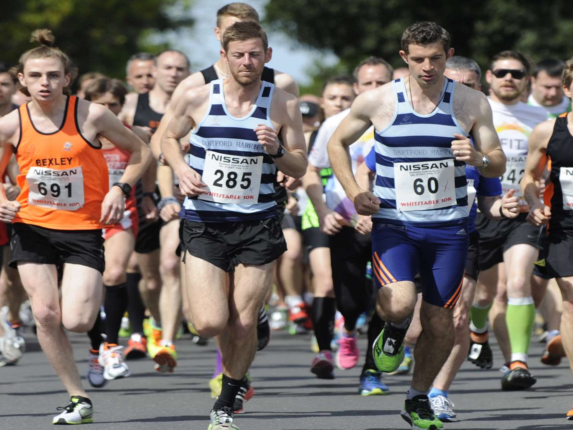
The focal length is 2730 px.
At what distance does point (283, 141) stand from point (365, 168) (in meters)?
2.50

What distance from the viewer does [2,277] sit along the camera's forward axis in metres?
23.5

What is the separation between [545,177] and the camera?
18.3 meters

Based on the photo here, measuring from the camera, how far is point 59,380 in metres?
21.4

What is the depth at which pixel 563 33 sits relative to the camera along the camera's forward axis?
65.0 metres

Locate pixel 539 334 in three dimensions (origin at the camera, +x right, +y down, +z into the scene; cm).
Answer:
(273, 129, 2944)

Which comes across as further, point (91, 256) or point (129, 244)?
point (129, 244)

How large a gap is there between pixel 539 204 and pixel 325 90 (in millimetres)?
7454

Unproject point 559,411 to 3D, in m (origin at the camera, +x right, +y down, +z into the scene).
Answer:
(1.67, 1.20, 16.65)

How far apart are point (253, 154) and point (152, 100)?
9.08 meters

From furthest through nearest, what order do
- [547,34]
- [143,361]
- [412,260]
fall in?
[547,34], [143,361], [412,260]

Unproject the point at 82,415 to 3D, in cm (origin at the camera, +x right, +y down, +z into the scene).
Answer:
(-116, 114, 1551)

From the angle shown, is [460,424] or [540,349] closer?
[460,424]

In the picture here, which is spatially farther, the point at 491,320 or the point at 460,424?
the point at 491,320

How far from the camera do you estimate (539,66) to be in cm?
2329

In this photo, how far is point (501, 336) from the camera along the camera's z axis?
20.0m

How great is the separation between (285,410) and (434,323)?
281cm

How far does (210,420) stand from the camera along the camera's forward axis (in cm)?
1503

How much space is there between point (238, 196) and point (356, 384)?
5.78 meters

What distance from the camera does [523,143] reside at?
19710mm

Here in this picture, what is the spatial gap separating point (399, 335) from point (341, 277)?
516cm

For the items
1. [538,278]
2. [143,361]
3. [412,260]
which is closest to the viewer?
[412,260]

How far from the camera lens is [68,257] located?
15882 mm
